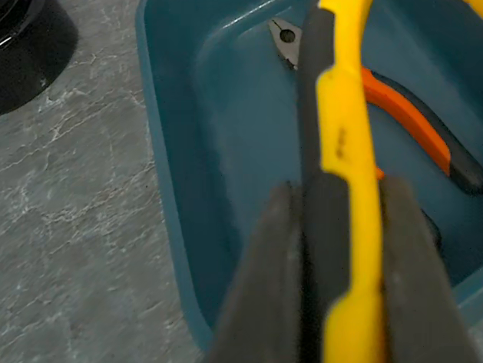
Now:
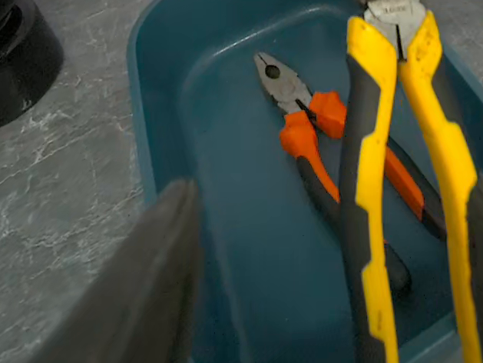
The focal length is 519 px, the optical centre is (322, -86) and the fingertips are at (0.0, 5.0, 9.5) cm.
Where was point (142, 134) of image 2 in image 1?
[153, 104]
